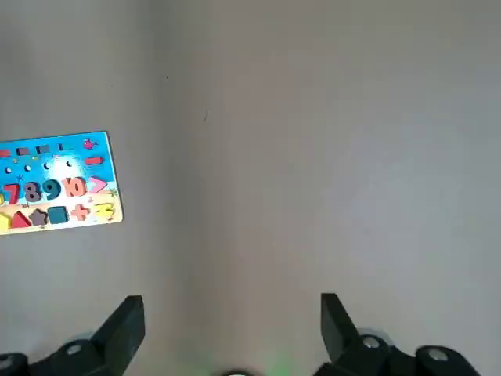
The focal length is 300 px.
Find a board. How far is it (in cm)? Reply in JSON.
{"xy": [58, 180], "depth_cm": 58.5}
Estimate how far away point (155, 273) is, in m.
0.625
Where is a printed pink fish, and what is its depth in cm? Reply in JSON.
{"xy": [89, 145], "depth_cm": 57.3}
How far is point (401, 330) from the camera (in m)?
0.646
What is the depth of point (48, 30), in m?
0.538
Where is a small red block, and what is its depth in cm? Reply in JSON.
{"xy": [19, 221], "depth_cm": 60.0}
